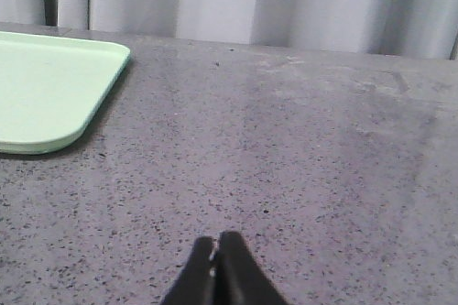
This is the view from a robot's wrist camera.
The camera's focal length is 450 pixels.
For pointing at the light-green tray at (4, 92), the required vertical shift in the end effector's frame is down.
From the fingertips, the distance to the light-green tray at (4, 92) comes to 0.35 m.
